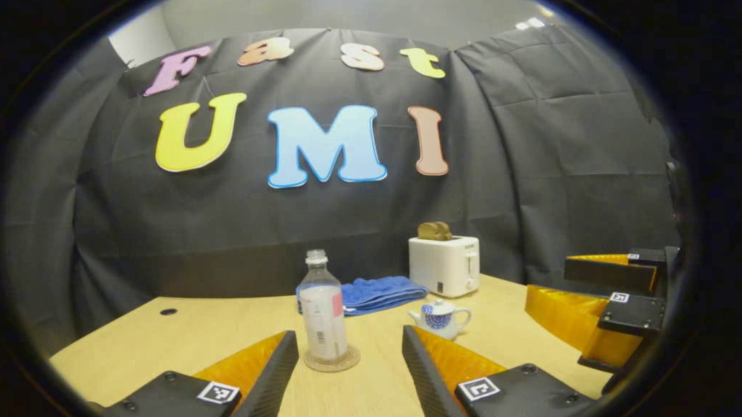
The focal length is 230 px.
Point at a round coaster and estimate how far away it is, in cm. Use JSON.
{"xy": [315, 363], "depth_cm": 28.6}
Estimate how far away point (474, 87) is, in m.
0.715
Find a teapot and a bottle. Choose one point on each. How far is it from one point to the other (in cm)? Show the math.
Teapot: at (437, 320), depth ≈ 30.5 cm
Bottle: at (321, 291), depth ≈ 27.5 cm
Gap across the image ≈ 18.1 cm
Depth gap = 30.5 - 27.5 = 3.0 cm
Straight-line distance = √(gap across the image² + depth gap²) = √(18.1² + 3.0²) = 18.3 cm
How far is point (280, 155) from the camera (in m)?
0.655
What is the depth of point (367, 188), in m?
0.694
